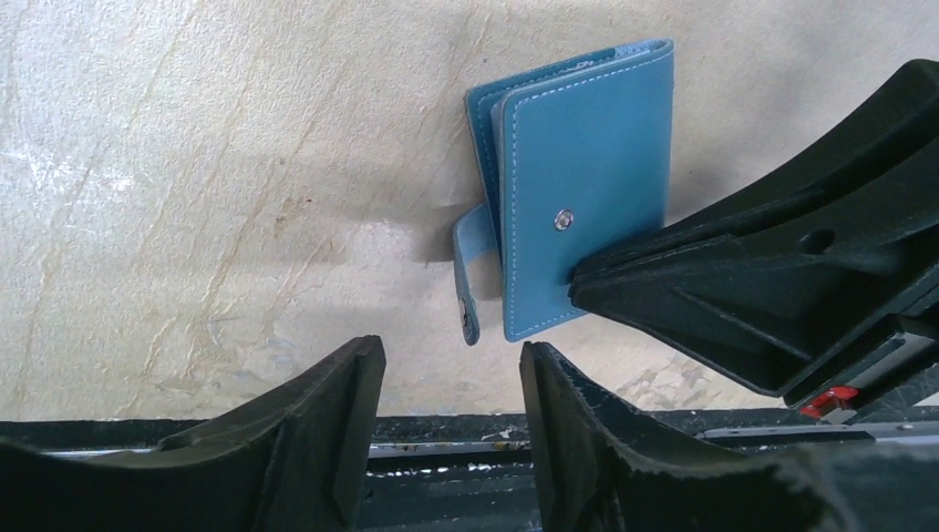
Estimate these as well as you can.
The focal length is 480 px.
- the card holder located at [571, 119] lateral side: right
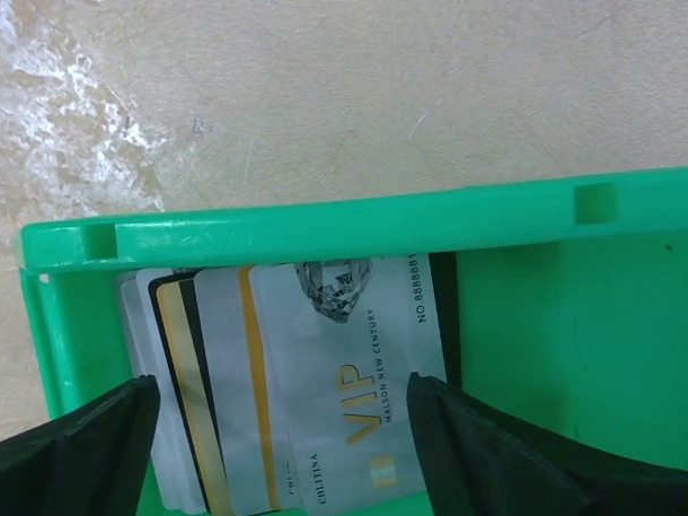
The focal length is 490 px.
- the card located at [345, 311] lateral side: right
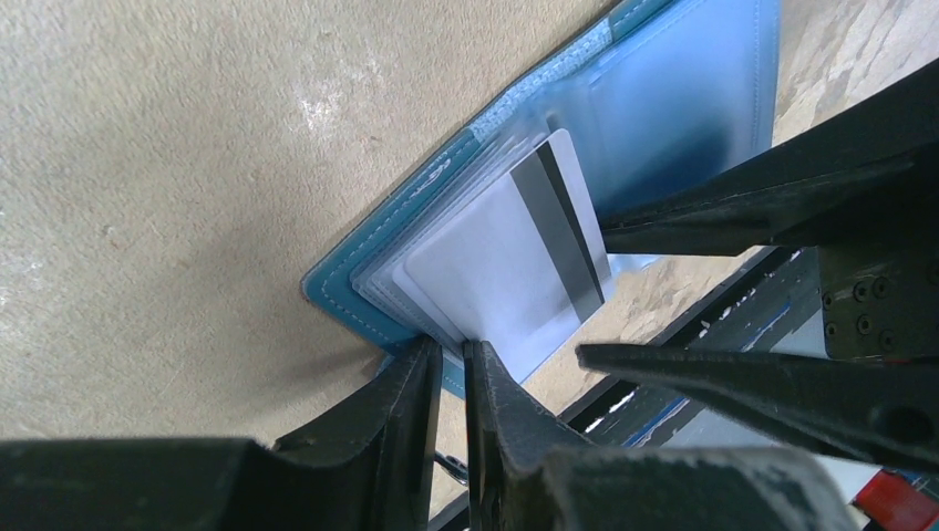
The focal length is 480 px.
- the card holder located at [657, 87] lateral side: right
